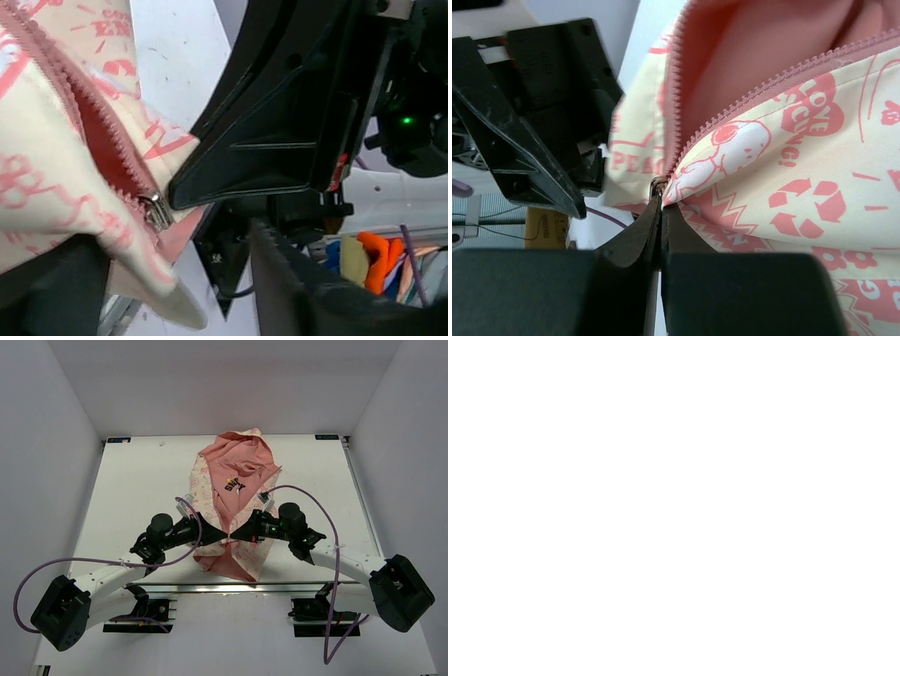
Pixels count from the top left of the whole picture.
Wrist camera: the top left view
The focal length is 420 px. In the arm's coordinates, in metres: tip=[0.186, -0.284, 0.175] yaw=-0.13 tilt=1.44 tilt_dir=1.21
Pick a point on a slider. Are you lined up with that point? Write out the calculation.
Slider: at (155, 211)
Spot straight below the gripper: (140, 234)
Error right in the picture ≈ 0.008 m
Error up in the picture ≈ 0.011 m
Picture right, in the arm's axes = (cos(yaw), sin(yaw)) = (cos(-0.13), sin(-0.13)) = (0.992, -0.130)
Picture up, in the arm's axes = (-sin(yaw), cos(yaw)) = (0.130, 0.992)
Move = error right * picture right + error up * picture up = 0.008 * (0.992, -0.130) + 0.011 * (0.130, 0.992) = (0.009, 0.010) m
Target = tip + move = (0.186, -0.284) + (0.009, 0.010) = (0.195, -0.274) m
Length of the move = sqrt(0.009^2 + 0.010^2) = 0.013 m
Lined up (within 0.02 m)? 0.013 < 0.02, so yes
